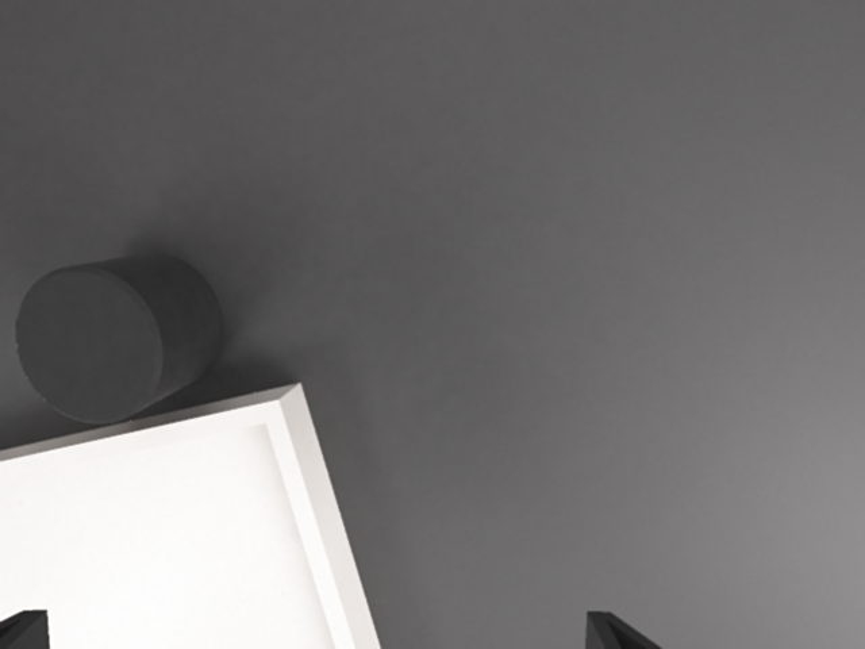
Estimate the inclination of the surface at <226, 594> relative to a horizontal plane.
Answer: 0 degrees
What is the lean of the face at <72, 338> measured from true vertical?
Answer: 90 degrees
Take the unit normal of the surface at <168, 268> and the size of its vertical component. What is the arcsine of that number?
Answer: 0 degrees
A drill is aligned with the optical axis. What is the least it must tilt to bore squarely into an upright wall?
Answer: 75 degrees
